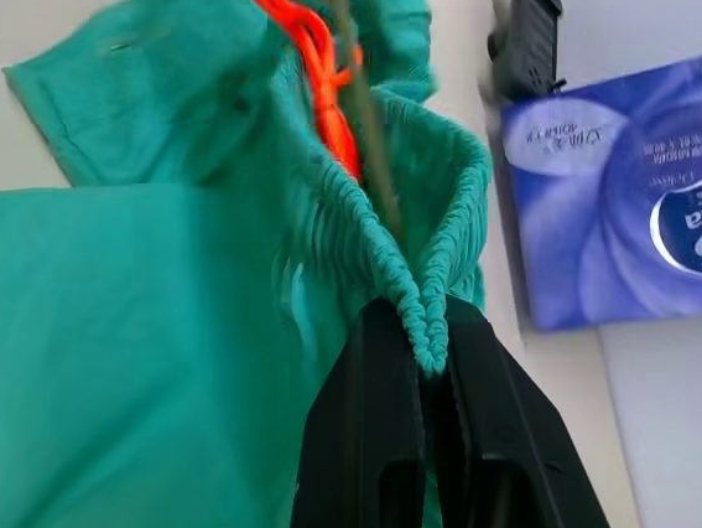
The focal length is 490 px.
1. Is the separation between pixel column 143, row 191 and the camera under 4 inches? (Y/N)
N.
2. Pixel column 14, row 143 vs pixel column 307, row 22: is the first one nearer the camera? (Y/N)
N.
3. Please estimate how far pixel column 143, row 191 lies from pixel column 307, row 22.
About 4.0 inches.
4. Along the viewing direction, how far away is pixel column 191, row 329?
About 7.9 inches.
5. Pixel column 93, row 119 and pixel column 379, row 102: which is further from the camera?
Pixel column 93, row 119.
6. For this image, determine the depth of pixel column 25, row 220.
About 7.1 inches.
